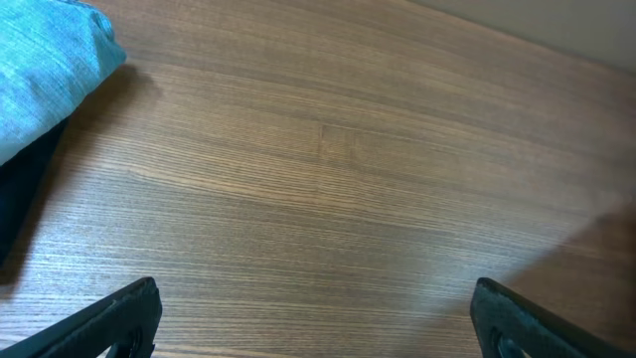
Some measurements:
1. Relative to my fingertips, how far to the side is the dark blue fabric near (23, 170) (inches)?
8.3 inches to the left or so.
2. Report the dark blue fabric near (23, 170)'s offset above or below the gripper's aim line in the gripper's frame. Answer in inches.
It's 0.9 inches down.
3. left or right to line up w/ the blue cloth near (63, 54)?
Confirmed: left.
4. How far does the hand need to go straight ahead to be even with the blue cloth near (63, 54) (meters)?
Still 0.179 meters.
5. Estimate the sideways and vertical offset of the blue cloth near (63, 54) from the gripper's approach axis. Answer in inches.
It's 7.4 inches to the left and 2.0 inches up in the gripper's frame.
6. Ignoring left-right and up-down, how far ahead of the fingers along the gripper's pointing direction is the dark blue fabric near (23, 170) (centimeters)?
13.6 centimeters more.
